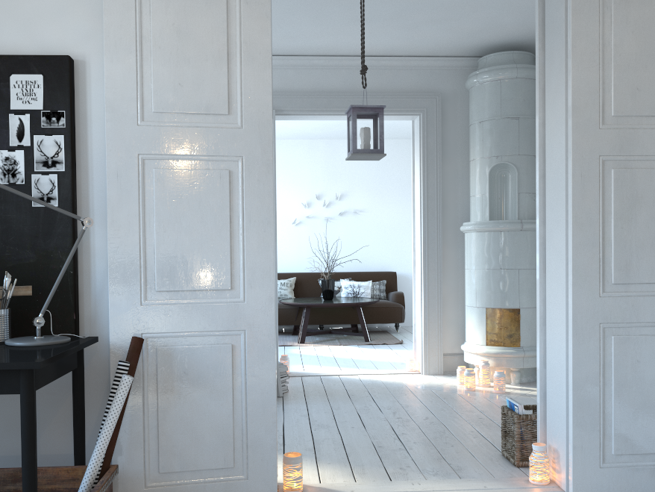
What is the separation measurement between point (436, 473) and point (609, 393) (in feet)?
2.98

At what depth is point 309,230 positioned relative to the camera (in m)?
9.87

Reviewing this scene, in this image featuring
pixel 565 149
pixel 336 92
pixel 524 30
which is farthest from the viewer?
pixel 336 92

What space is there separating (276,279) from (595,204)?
11.0 feet

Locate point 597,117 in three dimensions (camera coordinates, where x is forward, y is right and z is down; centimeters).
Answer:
(286, 115, -55)

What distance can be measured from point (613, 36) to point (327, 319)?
6405 mm

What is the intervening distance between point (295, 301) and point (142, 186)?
5740 mm

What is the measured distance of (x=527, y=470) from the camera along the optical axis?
3247mm

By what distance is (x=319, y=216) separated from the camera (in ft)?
32.4

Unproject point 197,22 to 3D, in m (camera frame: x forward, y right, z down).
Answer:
(2.71, -0.53, -0.90)

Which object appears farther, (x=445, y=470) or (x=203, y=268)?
(x=445, y=470)

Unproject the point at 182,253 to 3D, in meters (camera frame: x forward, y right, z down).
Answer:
(2.68, -0.59, 0.03)

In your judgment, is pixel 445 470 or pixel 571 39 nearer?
pixel 571 39

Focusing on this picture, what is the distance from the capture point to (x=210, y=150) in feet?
8.90

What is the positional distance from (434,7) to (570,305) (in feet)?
8.92

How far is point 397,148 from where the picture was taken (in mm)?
9982

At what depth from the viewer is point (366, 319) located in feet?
29.2

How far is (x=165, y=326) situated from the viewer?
2657 mm

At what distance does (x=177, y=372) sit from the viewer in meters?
2.66

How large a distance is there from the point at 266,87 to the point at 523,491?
2.09 m

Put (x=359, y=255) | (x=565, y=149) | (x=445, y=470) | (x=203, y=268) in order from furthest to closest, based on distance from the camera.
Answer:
(x=359, y=255)
(x=445, y=470)
(x=565, y=149)
(x=203, y=268)

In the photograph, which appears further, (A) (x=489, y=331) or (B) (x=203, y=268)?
(A) (x=489, y=331)

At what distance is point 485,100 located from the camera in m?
5.55
